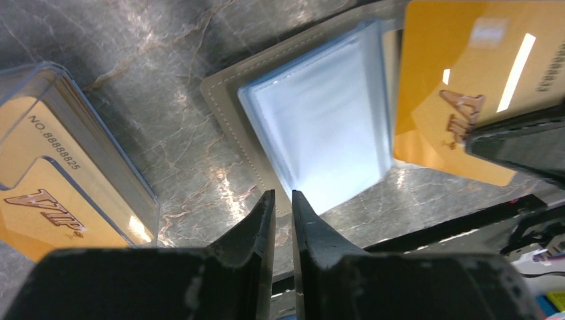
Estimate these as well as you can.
farthest of the surface at (145, 15) and the surface at (381, 105) ... surface at (381, 105)
farther from camera (the surface at (276, 107) vs the surface at (179, 223)) ... surface at (179, 223)
the surface at (189, 72) distance to camera (centimeters) ... 13
the surface at (20, 243) camera distance (centimeters) ... 13
the surface at (270, 105) distance from the surface at (189, 72) (centimeters) ... 4
the surface at (270, 105) z-depth (centimeters) ... 13
